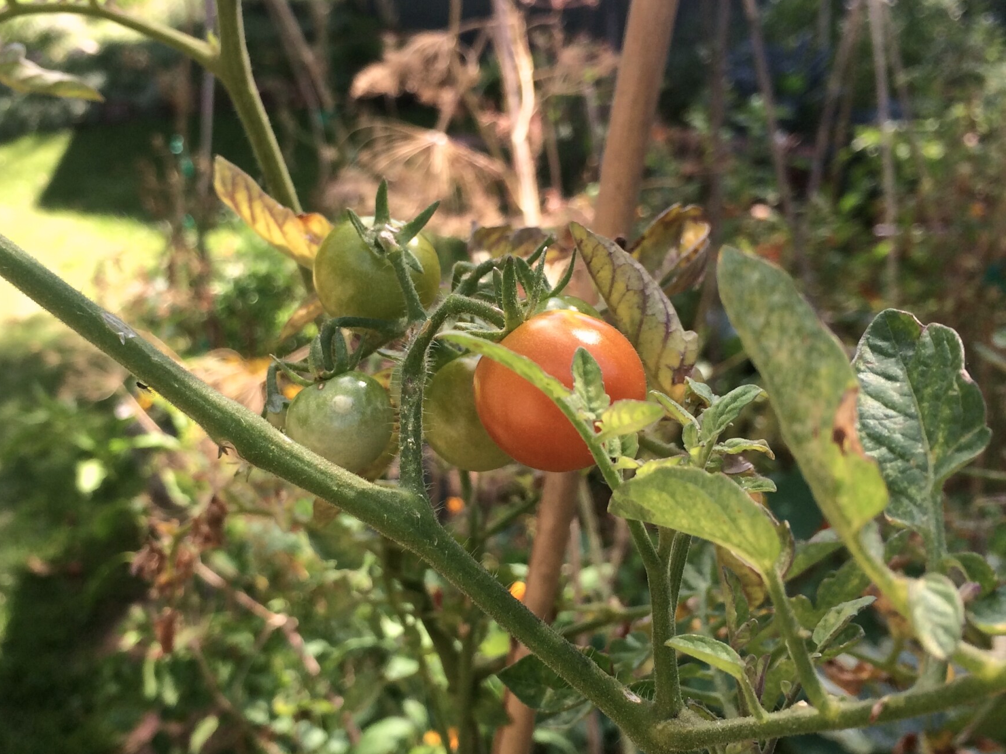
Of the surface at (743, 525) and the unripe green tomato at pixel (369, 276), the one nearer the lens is the surface at (743, 525).
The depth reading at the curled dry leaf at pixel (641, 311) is 259 mm.
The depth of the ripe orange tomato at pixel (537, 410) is 258 mm.
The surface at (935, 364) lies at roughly 233 mm from the camera.
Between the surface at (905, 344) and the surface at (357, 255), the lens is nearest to the surface at (905, 344).
